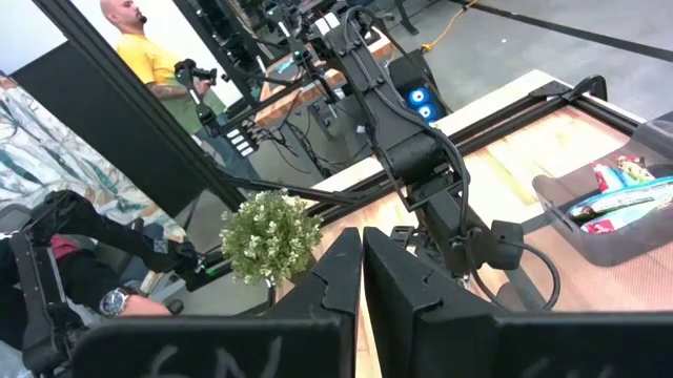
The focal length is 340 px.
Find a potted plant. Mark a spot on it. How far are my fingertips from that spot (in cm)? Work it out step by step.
Where the fingertips would meet: pixel (366, 244), depth ≈ 10.9 cm
Potted plant: pixel (271, 235), depth ≈ 57.8 cm
Ahead = object depth − fingertip depth = 57.8 − 10.9 = 46.9 cm
Right of the fingertips ≈ -11.5 cm
Down from the fingertips ≈ 6.6 cm
Straight-line distance = √(ahead² + right² + down²) = √(46.9² + (-11.5)² + 6.6²) = 48.7 cm
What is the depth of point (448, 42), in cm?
335.8
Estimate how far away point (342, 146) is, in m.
2.750
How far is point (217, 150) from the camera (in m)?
1.892
